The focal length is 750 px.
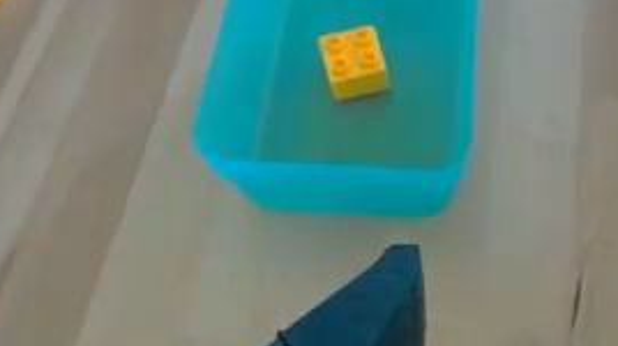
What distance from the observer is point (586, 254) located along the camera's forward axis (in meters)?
0.367

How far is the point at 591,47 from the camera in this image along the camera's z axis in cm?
42.9

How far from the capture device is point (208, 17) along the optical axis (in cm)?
48.3

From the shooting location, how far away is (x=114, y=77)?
1.539ft

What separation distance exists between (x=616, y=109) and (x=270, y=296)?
0.714ft

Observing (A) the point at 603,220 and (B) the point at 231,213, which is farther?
(B) the point at 231,213

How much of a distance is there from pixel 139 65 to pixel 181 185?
0.089 meters

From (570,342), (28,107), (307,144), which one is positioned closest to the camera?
(570,342)

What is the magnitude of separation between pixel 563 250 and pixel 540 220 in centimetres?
2.0

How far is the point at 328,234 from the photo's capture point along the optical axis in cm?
39.7

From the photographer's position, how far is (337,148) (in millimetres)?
421

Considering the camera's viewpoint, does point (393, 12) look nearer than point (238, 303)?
No

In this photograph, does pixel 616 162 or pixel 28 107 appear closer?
pixel 616 162

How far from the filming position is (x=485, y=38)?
443 millimetres

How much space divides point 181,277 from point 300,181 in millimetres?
88

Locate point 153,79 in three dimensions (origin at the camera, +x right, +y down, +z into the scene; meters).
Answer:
(-0.088, -0.055, 0.465)

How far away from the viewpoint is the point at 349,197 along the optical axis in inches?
14.53

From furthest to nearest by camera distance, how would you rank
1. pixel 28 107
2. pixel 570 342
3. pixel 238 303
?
1. pixel 28 107
2. pixel 238 303
3. pixel 570 342

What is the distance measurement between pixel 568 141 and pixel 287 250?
0.164 meters

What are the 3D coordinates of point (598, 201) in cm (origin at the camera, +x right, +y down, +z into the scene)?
(15.5, 1.6, 38.0)

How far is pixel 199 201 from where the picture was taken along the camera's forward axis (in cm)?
42.0

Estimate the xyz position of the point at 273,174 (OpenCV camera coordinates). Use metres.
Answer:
(-0.015, 0.000, 0.358)
